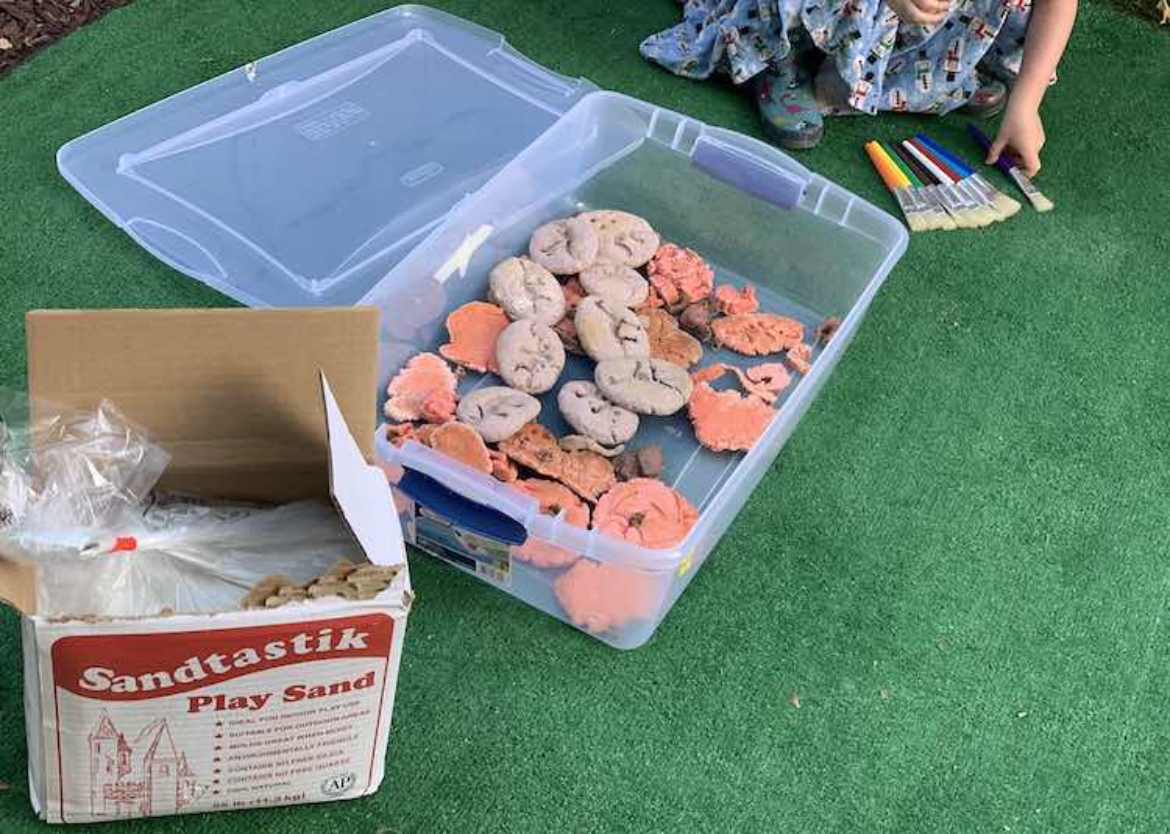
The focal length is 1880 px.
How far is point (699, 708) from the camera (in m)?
2.000
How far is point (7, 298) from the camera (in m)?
2.212
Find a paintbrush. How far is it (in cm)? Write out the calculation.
Position in the image: (972, 178)
Edges: (918, 133), (1016, 212)
Apparent size = √((1016 − 918)² + (212 − 133)²) = 126 px
True size ≈ 17.3 cm
Depth = focal length × true size / apparent size = 1880 × 17.3 / 126 = 258.1 cm
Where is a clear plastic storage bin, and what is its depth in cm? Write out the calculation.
Position in the image: (693, 214)
Edges: (450, 560), (768, 148)
Apparent size = √((768 − 450)² + (560 − 148)²) = 520 px
True size ≈ 64.1 cm
Depth = focal length × true size / apparent size = 1880 × 64.1 / 520 = 231.7 cm
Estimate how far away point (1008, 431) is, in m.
2.293
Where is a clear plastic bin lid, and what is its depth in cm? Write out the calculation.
Position in the image: (320, 156)
Edges: (109, 217), (587, 81)
Apparent size = √((587 − 109)² + (217 − 81)²) = 497 px
True size ≈ 64.2 cm
Depth = focal length × true size / apparent size = 1880 × 64.2 / 497 = 242.8 cm
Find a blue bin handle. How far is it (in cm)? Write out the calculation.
Position in the image: (460, 508)
Edges: (400, 479), (526, 540)
Apparent size = √((526 − 400)² + (540 − 479)²) = 140 px
True size ≈ 14.7 cm
Depth = focal length × true size / apparent size = 1880 × 14.7 / 140 = 197.4 cm
